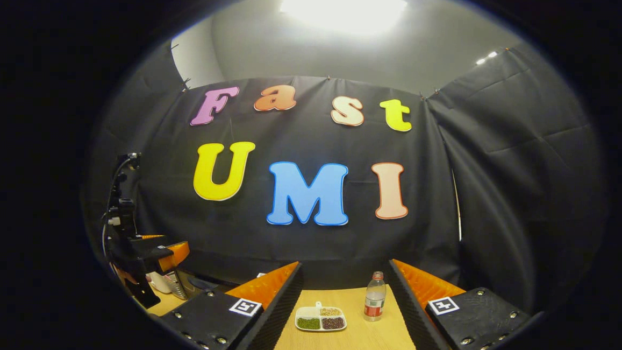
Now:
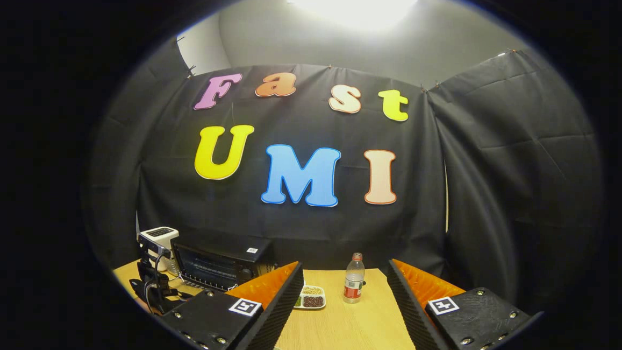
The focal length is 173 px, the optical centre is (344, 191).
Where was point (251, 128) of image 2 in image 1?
[252, 145]
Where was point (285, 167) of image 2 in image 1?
[290, 186]
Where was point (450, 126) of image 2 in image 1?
[455, 133]
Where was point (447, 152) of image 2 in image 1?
[453, 160]
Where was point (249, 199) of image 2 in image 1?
[254, 221]
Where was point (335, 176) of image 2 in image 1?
[344, 193]
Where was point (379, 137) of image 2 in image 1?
[385, 149]
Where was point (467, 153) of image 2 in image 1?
[474, 159]
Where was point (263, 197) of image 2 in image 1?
[269, 218]
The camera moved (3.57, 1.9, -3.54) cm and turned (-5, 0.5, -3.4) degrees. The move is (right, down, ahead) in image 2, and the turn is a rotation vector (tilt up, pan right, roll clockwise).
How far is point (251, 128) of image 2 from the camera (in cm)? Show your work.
In image 1: (252, 145)
Lens distortion: too large to triangulate
Depth ≈ 71.6 cm
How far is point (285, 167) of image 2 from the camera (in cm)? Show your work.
In image 1: (290, 186)
Lens distortion: small
With the camera's turn undone = (290, 186) rotated by (5, -0.5, 3.4) degrees = (289, 168)
Disparity in x = 289 − 285 = 4 px, too small to triangulate
Depth ≈ 73.3 cm
